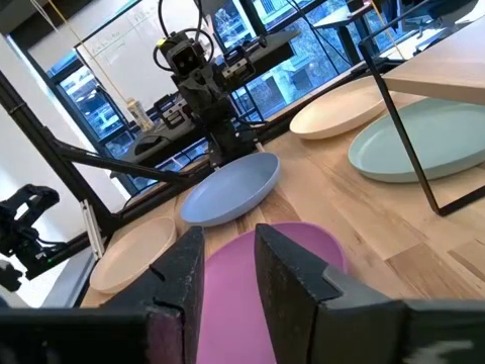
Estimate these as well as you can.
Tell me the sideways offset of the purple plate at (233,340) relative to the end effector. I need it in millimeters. right by 24
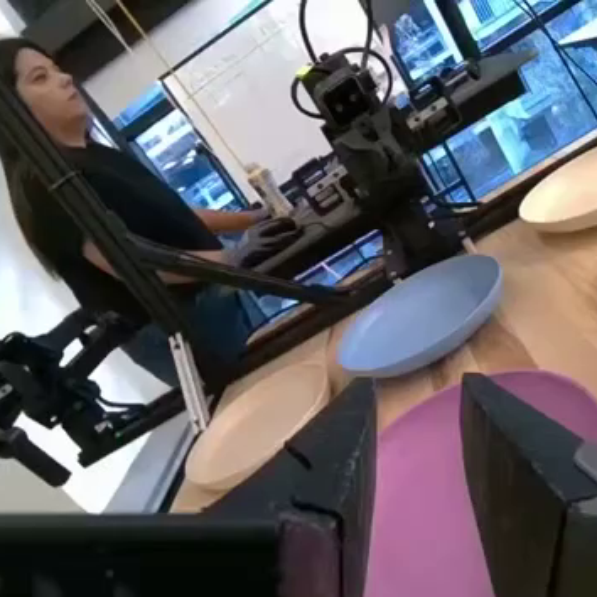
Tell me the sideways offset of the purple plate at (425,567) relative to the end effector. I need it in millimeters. right by 24
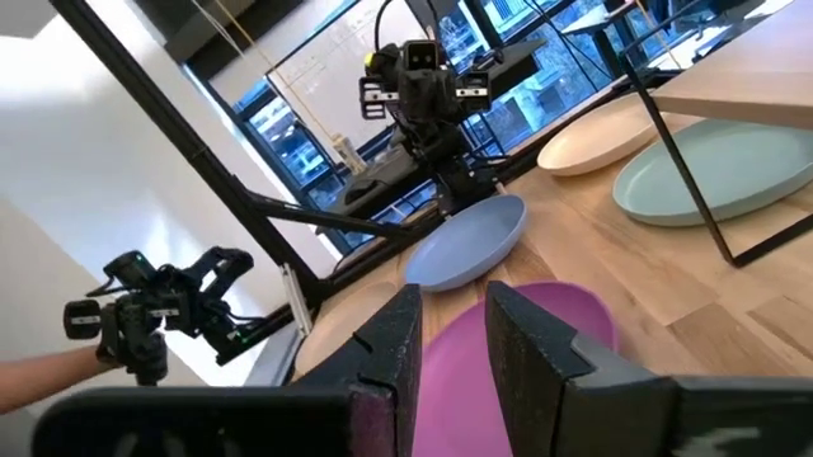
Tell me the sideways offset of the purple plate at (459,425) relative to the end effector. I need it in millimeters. right by 26
